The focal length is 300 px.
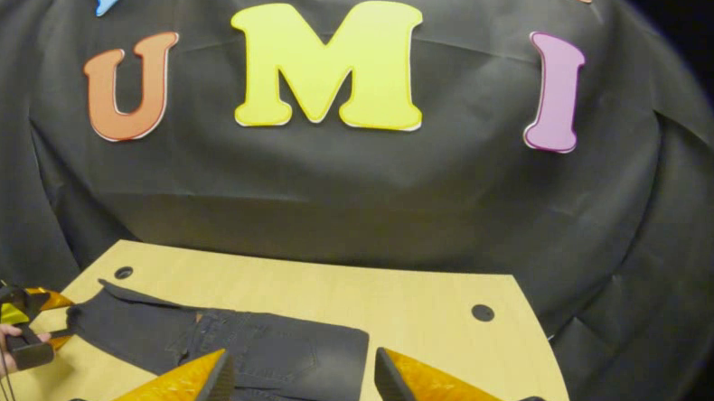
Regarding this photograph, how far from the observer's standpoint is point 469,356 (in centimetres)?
41.9

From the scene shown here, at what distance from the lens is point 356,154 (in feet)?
1.85

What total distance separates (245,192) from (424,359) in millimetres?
516

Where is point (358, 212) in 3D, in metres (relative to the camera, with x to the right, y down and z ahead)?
(0.003, 0.029, 0.608)

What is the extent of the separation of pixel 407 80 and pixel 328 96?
15.4 cm

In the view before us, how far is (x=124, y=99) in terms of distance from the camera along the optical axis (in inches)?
19.78

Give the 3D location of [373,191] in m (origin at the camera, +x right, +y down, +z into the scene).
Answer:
(0.035, -0.020, 0.589)

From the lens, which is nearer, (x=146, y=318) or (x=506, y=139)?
(x=146, y=318)

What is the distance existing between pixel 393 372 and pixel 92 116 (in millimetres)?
896

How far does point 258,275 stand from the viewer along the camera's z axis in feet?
1.96

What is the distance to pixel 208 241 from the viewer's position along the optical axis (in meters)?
0.65

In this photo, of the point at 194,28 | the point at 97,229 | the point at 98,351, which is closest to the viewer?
the point at 98,351

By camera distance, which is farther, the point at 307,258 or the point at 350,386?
the point at 307,258

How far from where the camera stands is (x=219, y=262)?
625 millimetres

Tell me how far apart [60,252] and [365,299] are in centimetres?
95.2

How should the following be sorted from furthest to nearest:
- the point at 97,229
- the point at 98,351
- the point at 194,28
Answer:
the point at 97,229
the point at 194,28
the point at 98,351

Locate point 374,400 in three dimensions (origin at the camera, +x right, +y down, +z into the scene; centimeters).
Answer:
(4.2, 32.2, 32.6)

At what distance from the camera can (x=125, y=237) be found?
0.65m

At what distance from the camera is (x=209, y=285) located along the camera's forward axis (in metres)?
0.54

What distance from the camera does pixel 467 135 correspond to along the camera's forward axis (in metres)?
0.54

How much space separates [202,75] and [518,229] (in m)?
0.81

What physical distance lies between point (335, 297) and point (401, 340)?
17.0cm

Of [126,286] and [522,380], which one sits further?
[126,286]
